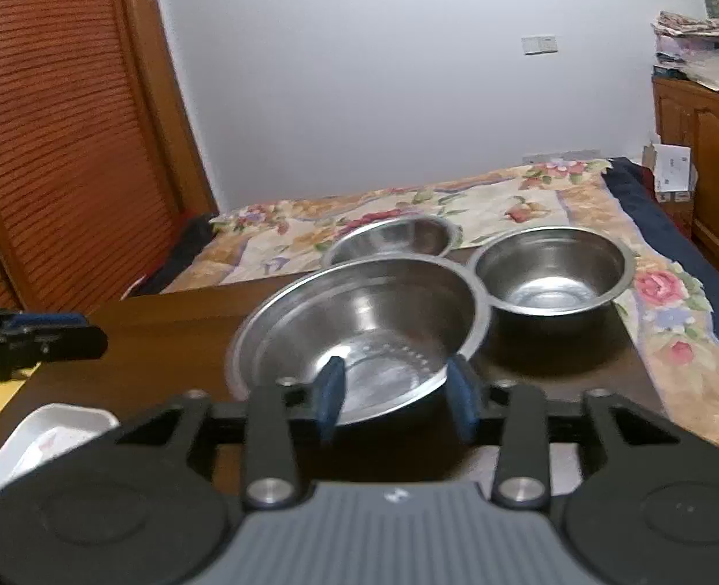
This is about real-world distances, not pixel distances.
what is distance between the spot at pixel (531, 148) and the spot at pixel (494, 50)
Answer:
~53 centimetres
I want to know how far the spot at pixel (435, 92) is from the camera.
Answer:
~191 centimetres
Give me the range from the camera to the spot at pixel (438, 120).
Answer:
~198 centimetres
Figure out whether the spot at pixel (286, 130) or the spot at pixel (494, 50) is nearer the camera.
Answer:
the spot at pixel (494, 50)
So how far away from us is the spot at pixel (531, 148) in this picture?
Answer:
~195 centimetres
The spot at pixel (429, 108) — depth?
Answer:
~196 centimetres
